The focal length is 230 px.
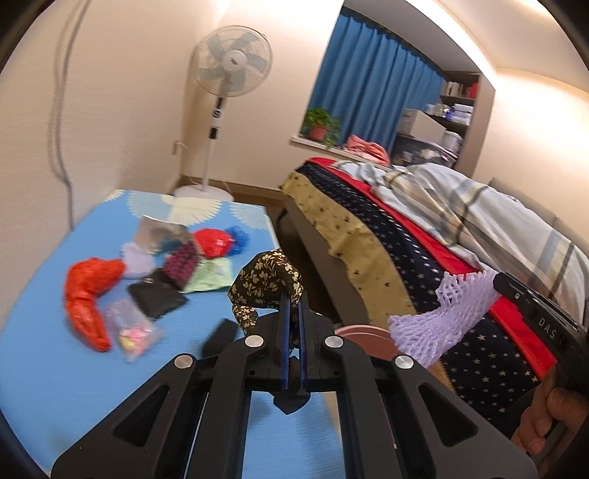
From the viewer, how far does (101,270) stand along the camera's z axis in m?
0.230

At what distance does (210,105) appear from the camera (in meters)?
1.250

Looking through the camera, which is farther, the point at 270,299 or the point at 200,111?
the point at 200,111

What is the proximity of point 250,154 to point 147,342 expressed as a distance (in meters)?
1.494

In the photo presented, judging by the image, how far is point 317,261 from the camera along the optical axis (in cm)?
83.7

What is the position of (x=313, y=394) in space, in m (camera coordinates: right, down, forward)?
(0.022, 0.180, 0.221)

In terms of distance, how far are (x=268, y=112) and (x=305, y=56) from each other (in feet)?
1.676

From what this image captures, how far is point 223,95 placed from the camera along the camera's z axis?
1.058m

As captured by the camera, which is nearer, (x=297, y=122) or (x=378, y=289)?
(x=378, y=289)

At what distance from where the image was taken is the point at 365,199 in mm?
651

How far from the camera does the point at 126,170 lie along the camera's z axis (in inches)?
21.53

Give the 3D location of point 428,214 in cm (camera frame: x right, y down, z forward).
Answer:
(36.1, -7.2, 53.7)

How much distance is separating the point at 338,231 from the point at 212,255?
444 millimetres

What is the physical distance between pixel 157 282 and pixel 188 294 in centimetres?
5.2

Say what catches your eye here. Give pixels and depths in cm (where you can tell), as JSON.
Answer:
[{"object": "dark floral cloth scrap", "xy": [266, 279], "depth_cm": 13.5}, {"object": "clear packet", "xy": [134, 331]}, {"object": "black wrapper", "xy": [157, 300], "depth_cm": 27.2}, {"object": "blue table", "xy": [44, 353]}, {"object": "green packet", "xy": [209, 279], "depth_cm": 34.3}, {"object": "red bag", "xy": [88, 299]}]

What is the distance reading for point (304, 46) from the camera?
3.799 feet

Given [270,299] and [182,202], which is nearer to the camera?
[270,299]

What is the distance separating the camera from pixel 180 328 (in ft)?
0.839
